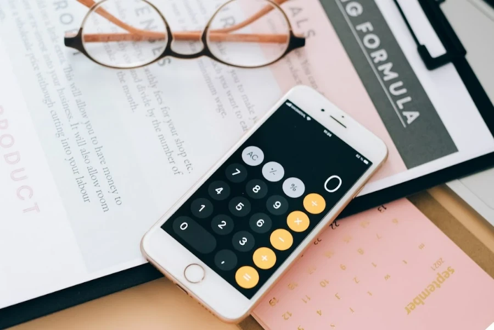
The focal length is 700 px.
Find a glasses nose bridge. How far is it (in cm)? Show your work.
Location: (187, 42)
Endpoints: (165, 51), (206, 42)
Size in the image = sqrt((206 - 165)^2 + (51 - 42)^2) = 42 px
True size: about 2.6 cm
Depth = focal length * true size / size in the image = 700 * 2.6 / 42 = 43.3 cm
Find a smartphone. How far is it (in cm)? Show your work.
Location: (263, 203)
Endpoints: (179, 285), (352, 119)
Size in the image = sqrt((352 - 179)^2 + (285 - 119)^2) = 240 px
True size: about 13.2 cm
Depth = focal length * true size / size in the image = 700 * 13.2 / 240 = 38.5 cm
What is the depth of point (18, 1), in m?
0.412
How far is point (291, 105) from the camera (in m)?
0.404
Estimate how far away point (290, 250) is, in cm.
37.5
